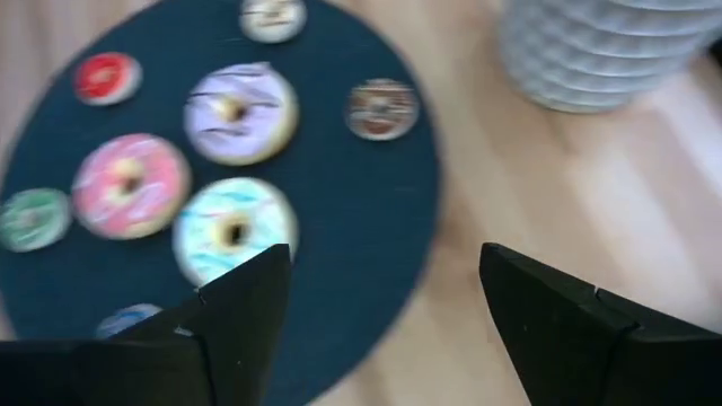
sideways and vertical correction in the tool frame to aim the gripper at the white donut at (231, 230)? left: 10.2 cm / down: 5.7 cm
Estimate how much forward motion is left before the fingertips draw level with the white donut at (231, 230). 14.3 cm
